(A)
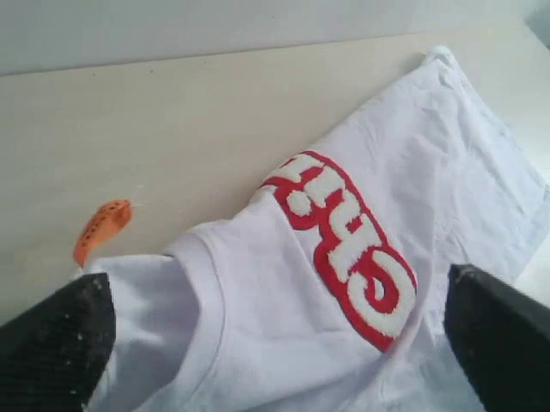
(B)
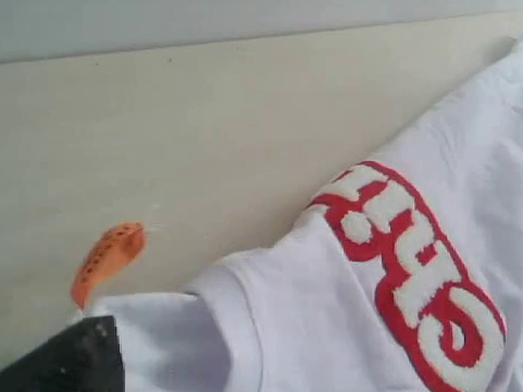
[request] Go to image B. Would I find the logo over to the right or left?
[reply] right
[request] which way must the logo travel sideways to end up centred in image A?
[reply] left
